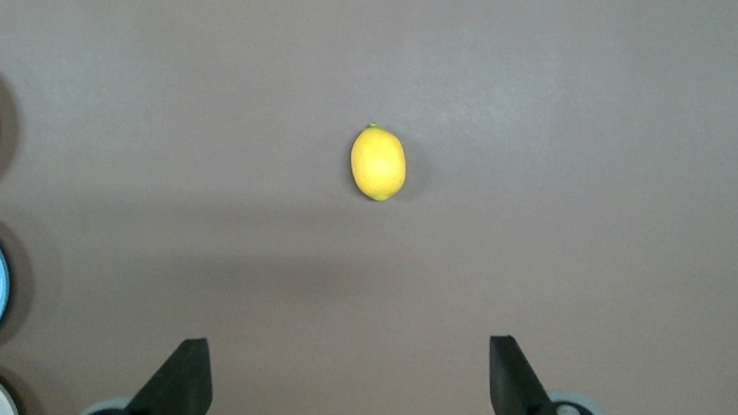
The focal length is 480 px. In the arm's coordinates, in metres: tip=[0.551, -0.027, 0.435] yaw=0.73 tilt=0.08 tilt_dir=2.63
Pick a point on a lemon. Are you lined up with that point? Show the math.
Lemon: pixel (377, 152)
Where the gripper would land: (380, 203)
Error right in the picture ≈ -0.001 m
Error up in the picture ≈ 0.064 m
Picture right, in the arm's axes = (cos(yaw), sin(yaw)) = (cos(0.73), sin(0.73)) = (0.745, 0.667)
Picture up, in the arm's axes = (-sin(yaw), cos(yaw)) = (-0.667, 0.745)
Move = error right × picture right + error up × picture up = -0.001 × (0.745, 0.667) + 0.064 × (-0.667, 0.745) = (-0.043, 0.047) m
Goal = tip + move = (0.551, -0.027) + (-0.043, 0.047) = (0.508, 0.020) m
Length of the move = √((-0.043)² + 0.047²) = 0.064 m
Lined up (within 0.02 m)? 0.064 ≥ 0.02, so no
